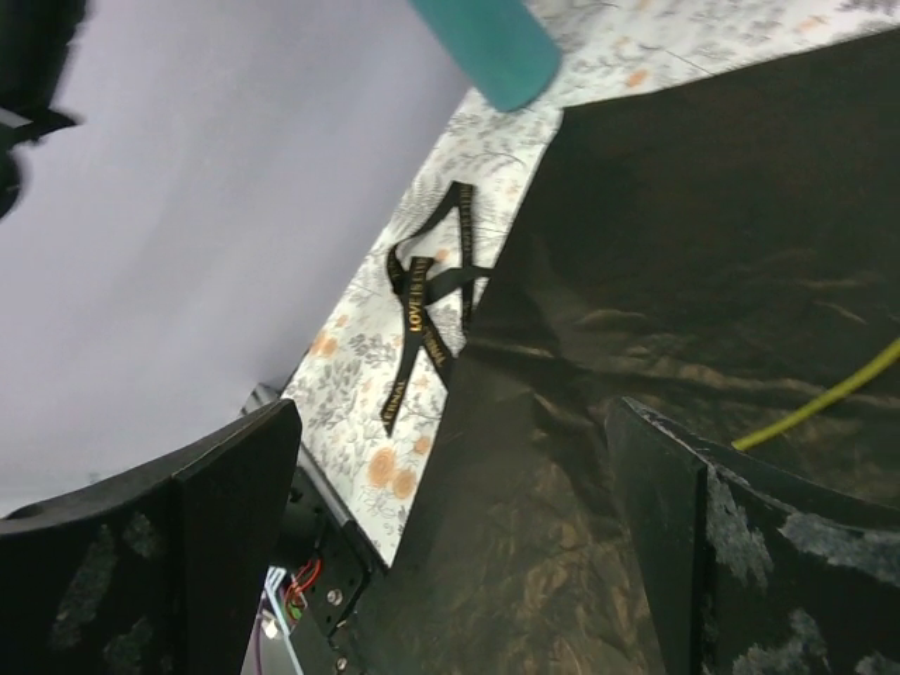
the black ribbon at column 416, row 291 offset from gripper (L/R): 3.8 cm left.
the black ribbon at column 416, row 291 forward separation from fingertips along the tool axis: 33.7 cm.
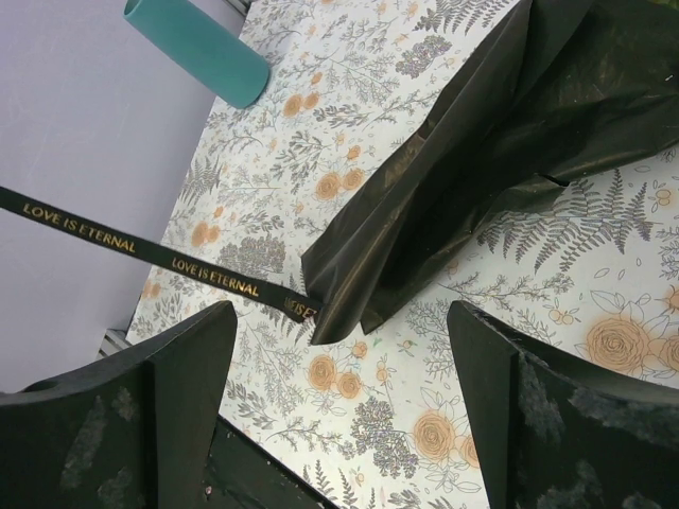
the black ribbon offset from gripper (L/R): 4.2 cm left.
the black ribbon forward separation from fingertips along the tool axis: 13.6 cm.
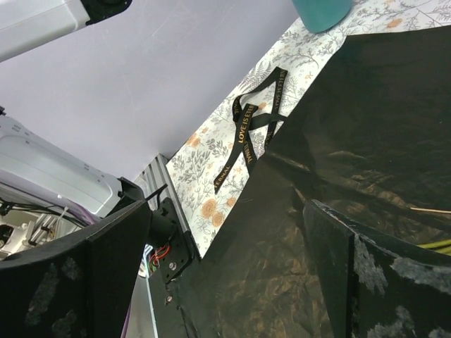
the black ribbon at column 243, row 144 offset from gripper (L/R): 3.3 cm right.
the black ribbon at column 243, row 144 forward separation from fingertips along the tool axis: 31.6 cm.
